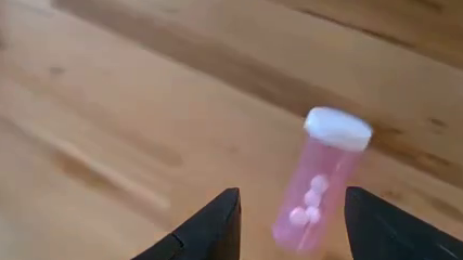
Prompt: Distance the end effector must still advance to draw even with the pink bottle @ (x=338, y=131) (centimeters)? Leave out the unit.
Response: 4.8

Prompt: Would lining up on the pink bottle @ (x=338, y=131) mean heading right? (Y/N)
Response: Y.

